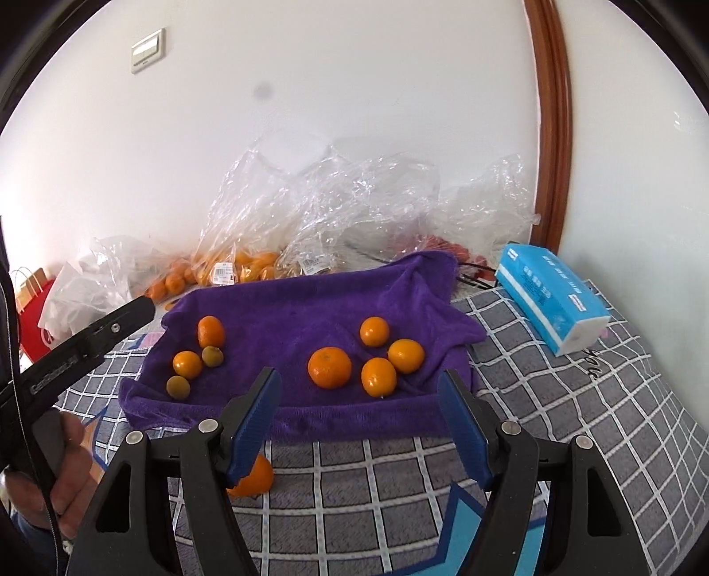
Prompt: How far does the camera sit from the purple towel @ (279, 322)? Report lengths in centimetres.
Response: Depth: 33.2 centimetres.

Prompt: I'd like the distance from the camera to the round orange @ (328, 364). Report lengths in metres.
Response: 0.240 metres or so.

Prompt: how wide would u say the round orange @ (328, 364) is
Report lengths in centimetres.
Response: Looks like 4.0 centimetres.

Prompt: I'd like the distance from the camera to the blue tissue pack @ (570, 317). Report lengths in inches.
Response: Estimated at 8.5 inches.

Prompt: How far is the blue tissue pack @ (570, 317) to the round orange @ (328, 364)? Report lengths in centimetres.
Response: I get 24.6 centimetres.

